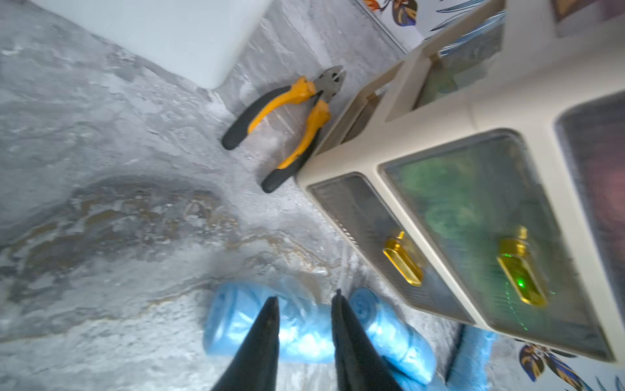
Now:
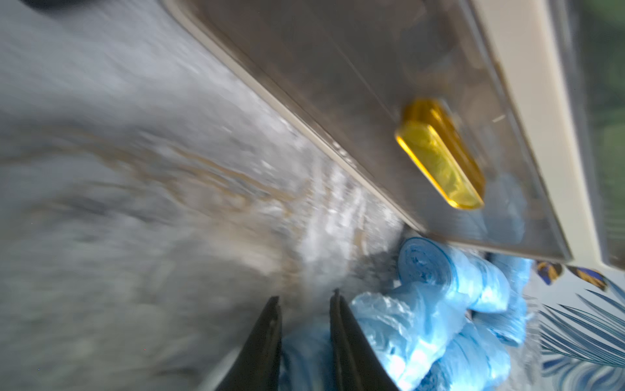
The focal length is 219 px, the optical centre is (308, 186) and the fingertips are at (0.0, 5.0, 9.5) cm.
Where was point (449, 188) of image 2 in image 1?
[407, 275]
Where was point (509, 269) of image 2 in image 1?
[474, 345]
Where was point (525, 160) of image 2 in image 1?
[434, 271]
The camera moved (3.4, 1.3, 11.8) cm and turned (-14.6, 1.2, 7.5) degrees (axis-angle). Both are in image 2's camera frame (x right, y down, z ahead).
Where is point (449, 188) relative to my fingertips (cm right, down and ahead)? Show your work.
Match in image 1: (407, 275)
Lens distortion: small
Without the rotation = (407, 275) rotated by (14.6, -1.2, -7.5) degrees = (402, 202)
Parallax in x = 402 - 449 = -47 px
Pixels from centre = 402 - 308 = 94 px
Depth = (focal length * move right - pixels from centre * move ahead) / parallax = (219 * 3.4 - 94 * 11.8) / (-47) = (744.6 - 1109.2) / (-47) = -364.6 / (-47) = 7.8 cm
Right of the camera = (x - centre x) * depth / focal length = (449 - 308) * 7.8 / 219 = 5.0 cm
Down from the camera = (y - centre y) * depth / focal length = (188 - 186) * 7.8 / 219 = 0.1 cm
Offset = (right, down, depth) - fingertips = (5.0, 0.1, 7.8) - (0.0, 5.0, 9.5) = (5.0, -4.9, -1.7) cm
Would the fingertips close on that exact spot? no
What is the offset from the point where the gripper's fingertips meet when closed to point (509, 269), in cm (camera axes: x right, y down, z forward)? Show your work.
Match in image 1: (474, 345)
Lens distortion: small
Without the rotation = (474, 345) rotated by (14.6, -1.2, -7.5) degrees = (461, 252)
Parallax in x = 461 - 509 = -48 px
Pixels from centre = 461 - 308 = 153 px
Depth = (focal length * move right - pixels from centre * move ahead) / parallax = (219 * 3.4 - 153 * 11.8) / (-48) = (744.6 - 1805.4) / (-48) = -1060.8 / (-48) = 22.1 cm
Right of the camera ~ 20.4 cm
Down from the camera ~ 8.0 cm
Offset = (right, down, depth) - fingertips = (20.4, 8.0, 22.1) - (0.0, 5.0, 9.5) = (20.4, 3.0, 12.6) cm
Would the fingertips close on that exact spot? no
